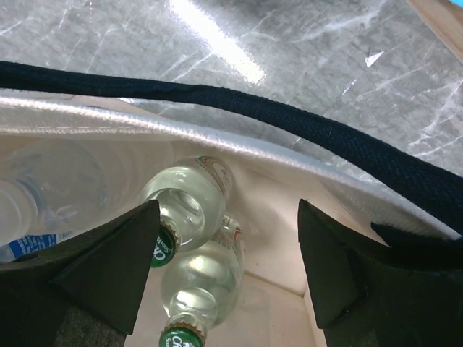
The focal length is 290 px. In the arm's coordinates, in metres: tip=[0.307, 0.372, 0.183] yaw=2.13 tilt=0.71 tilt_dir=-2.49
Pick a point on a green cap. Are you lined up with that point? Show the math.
Green cap: at (177, 336)
Where the gripper would land if lowered straight down: (245, 163)
Offset right in the picture ≈ -0.030 m
Offset up in the picture ≈ -0.080 m
Picture right, in the arm's axes = (cos(yaw), sin(yaw)) = (cos(2.13), sin(2.13)) = (-0.531, 0.848)
Picture up, in the arm's axes = (-sin(yaw), cos(yaw)) = (-0.848, -0.531)
Move = offset right × picture right + offset up × picture up = -0.030 × (-0.531, 0.848) + (-0.080) × (-0.848, -0.531) = (0.084, 0.017) m
Goal = tip + move = (0.307, 0.372) + (0.084, 0.017) = (0.391, 0.389) m
Distance to move = √(0.084² + 0.017²) = 0.086 m
Lined up (within 0.02 m)? 0.086 ≥ 0.02, so no
